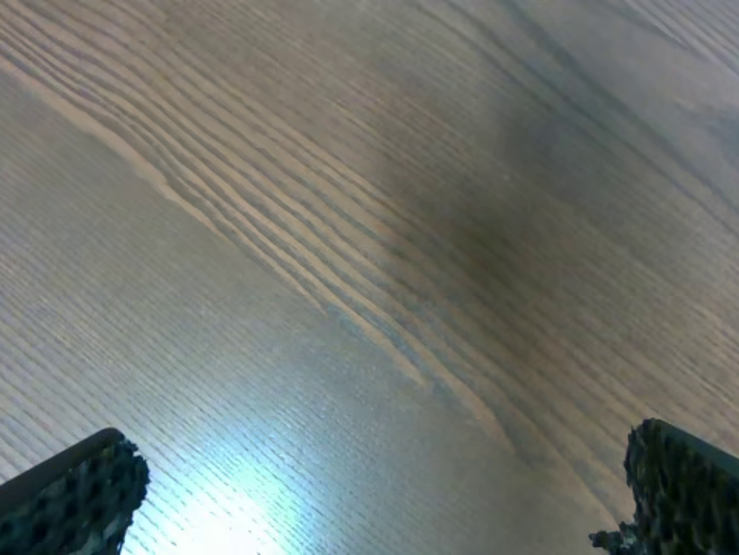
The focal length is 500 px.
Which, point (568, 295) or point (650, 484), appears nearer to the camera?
point (650, 484)

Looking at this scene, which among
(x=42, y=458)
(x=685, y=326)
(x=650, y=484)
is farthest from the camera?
(x=685, y=326)

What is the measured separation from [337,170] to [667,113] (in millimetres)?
219

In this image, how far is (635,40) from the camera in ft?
1.077

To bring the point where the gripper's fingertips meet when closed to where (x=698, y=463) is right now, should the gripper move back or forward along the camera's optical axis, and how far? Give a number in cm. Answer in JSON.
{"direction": "back", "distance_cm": 2.1}

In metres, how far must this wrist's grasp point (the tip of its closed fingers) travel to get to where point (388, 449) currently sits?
0.198

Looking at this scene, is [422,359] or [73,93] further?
[73,93]

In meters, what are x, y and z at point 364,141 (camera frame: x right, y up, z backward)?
(-0.003, 0.085, -0.311)

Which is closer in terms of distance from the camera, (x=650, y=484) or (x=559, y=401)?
(x=650, y=484)

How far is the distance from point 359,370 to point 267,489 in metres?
0.082

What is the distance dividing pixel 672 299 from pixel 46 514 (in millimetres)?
327

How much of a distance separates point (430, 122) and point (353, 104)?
50 millimetres

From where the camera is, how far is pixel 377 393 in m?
0.287

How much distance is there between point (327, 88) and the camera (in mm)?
316

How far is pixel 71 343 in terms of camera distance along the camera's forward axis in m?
0.287

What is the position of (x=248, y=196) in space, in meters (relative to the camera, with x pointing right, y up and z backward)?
(-0.073, 0.049, -0.303)

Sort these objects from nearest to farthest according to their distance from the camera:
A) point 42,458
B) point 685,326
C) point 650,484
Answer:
point 650,484, point 42,458, point 685,326

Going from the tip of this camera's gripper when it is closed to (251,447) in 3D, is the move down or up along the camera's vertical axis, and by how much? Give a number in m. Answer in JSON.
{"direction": "down", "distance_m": 0.061}

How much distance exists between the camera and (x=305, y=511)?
27.6 cm

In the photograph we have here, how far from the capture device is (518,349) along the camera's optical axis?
0.293m

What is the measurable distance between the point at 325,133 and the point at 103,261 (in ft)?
0.499

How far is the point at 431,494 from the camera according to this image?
0.279 m

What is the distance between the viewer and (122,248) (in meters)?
0.296

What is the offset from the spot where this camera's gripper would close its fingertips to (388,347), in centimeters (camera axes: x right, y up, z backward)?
(1.0, -0.7, -19.6)

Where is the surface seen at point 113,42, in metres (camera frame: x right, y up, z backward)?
(-0.162, 0.149, -0.317)

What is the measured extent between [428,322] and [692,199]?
188 mm

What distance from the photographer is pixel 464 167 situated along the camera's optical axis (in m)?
0.311
